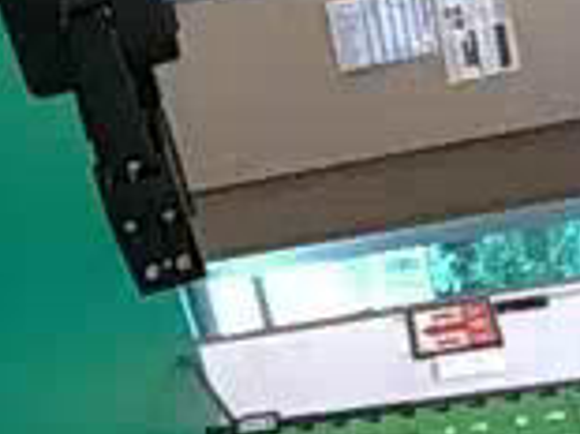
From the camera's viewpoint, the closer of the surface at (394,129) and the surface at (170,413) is the surface at (170,413).
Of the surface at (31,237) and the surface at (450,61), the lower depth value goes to the surface at (31,237).
